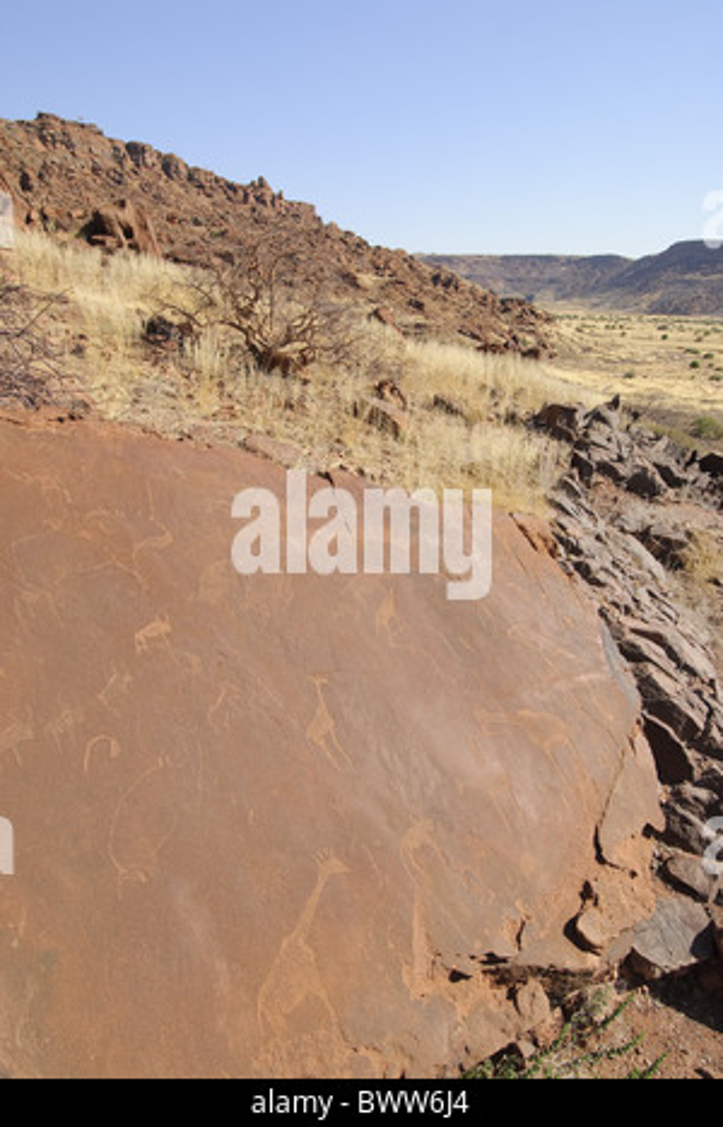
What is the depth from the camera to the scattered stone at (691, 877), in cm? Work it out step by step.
Edge pixels: (664, 861), (719, 890)
Physical size across the line of sight ≈ 28.6 cm
Apparent size = √((719 - 664)² + (890 - 861)²) = 62 px
Focal length ≈ 660 px
Depth = focal length × physical size / apparent size = 660 × 28.6 / 62 = 304.5 cm
